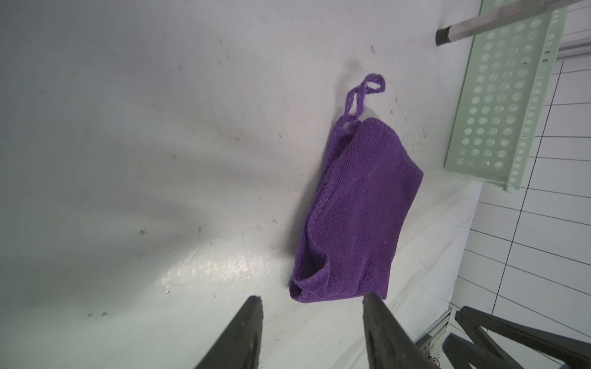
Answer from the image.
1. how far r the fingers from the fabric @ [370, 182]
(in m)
0.133 m
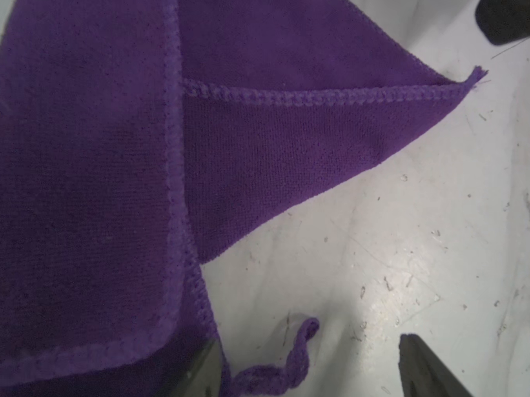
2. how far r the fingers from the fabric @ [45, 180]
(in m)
0.100 m
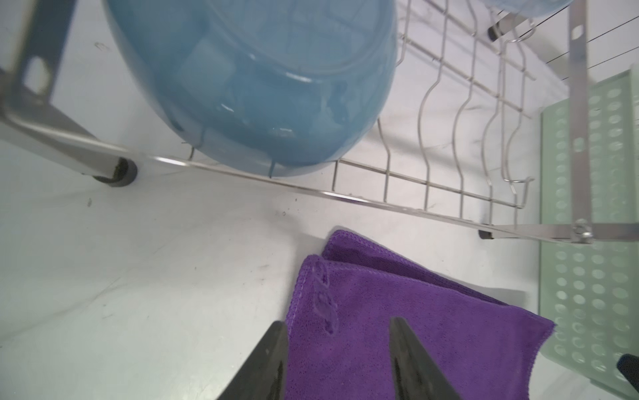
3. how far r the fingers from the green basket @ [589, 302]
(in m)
0.323 m
